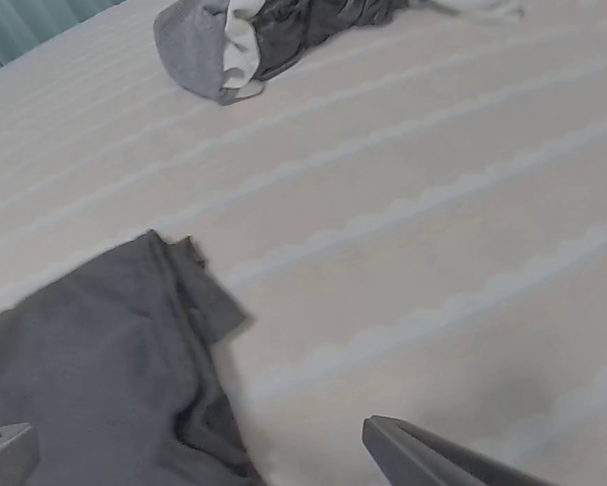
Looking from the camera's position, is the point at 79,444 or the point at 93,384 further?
the point at 93,384

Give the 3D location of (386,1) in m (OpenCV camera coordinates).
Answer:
(0.123, -0.302, 0.422)

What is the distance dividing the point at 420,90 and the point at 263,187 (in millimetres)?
181

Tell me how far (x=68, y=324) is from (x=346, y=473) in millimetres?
194

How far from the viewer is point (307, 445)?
0.17 metres

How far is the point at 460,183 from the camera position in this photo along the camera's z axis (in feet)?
0.85

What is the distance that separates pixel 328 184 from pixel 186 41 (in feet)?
0.85

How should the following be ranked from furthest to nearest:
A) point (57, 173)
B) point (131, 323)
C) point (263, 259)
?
point (57, 173) > point (263, 259) > point (131, 323)

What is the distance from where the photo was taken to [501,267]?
21.6 cm

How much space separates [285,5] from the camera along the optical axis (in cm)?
35.7

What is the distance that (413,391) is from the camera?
18.1 centimetres

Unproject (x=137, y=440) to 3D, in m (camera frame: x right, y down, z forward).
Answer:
(-0.081, 0.106, 0.159)

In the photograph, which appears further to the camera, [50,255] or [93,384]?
[50,255]

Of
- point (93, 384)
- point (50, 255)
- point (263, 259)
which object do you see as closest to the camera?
point (93, 384)

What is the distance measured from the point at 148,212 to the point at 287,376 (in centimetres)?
18.4

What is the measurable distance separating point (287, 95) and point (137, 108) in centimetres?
20.0

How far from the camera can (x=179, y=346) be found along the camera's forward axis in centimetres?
19.1

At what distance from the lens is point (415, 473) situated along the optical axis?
2.99 inches

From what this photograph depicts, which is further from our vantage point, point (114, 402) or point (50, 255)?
point (50, 255)

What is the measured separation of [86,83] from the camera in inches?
20.16

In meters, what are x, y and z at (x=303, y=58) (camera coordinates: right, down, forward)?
(0.008, -0.216, 0.407)

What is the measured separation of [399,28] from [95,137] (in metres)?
0.40

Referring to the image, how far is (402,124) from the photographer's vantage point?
30.6 cm
